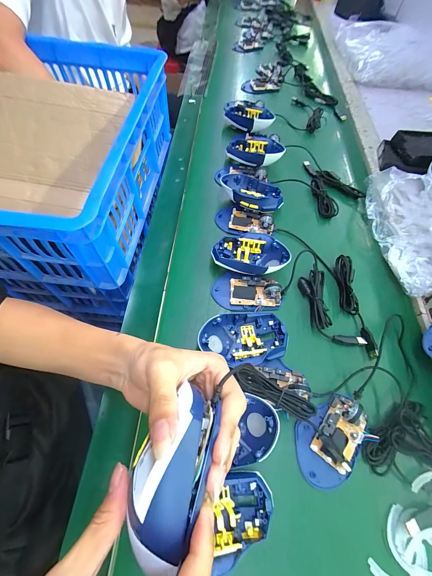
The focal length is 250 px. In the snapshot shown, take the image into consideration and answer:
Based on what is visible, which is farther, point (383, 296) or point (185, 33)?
point (185, 33)

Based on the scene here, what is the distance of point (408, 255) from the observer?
1.363 ft

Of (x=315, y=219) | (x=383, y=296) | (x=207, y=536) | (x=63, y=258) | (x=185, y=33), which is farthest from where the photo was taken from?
(x=185, y=33)

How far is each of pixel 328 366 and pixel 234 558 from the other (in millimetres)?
242

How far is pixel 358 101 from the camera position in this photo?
0.692 metres

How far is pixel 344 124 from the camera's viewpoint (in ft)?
2.165

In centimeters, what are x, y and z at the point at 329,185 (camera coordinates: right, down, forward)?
(23.2, -21.1, 52.4)

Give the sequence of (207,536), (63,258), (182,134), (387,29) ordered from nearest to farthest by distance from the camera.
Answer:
(207,536) → (63,258) → (182,134) → (387,29)

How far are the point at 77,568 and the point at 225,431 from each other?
0.105 meters

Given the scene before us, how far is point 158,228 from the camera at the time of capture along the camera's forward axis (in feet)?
1.558

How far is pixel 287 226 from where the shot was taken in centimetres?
48.3

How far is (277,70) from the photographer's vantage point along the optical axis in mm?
734

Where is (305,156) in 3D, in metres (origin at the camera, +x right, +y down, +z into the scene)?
(0.197, -0.292, 0.565)

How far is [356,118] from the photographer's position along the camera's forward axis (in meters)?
0.677

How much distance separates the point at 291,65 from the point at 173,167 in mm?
545

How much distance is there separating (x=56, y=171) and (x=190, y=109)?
399mm

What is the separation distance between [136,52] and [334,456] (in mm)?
745

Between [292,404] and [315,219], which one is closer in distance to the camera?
[292,404]

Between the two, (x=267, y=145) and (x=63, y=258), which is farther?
(x=267, y=145)

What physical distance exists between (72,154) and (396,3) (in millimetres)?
1456

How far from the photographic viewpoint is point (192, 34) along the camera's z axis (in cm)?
118.7

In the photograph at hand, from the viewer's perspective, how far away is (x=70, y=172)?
452 millimetres

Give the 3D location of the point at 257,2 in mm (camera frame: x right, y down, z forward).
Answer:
(163, -1128, 1006)
